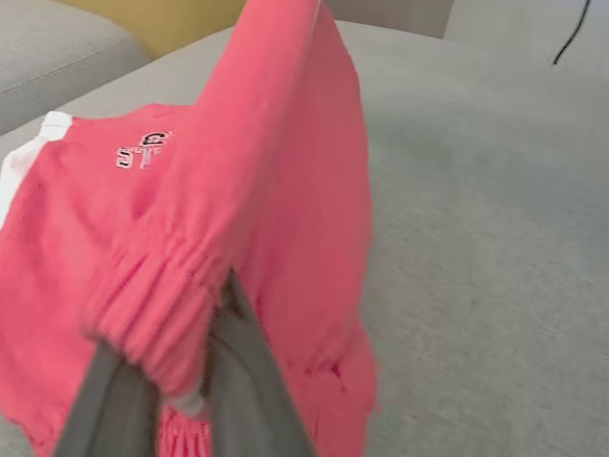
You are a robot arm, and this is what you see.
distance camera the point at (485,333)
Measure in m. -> 0.25 m
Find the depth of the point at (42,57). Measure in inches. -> 21 in
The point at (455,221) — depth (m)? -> 0.31 m
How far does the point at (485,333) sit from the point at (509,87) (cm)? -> 30 cm
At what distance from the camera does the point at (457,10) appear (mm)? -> 1057 mm
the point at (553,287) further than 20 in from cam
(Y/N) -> N
